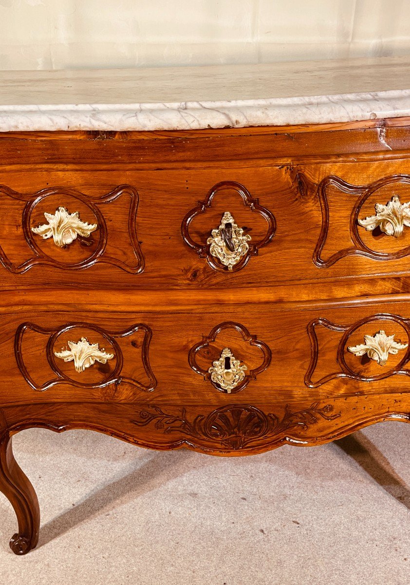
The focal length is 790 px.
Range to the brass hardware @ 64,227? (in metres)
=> 1.42
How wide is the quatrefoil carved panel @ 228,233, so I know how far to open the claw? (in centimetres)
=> 15
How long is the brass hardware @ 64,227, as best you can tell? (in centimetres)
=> 12
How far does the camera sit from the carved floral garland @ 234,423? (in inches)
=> 63
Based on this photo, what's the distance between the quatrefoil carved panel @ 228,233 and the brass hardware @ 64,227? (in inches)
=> 12
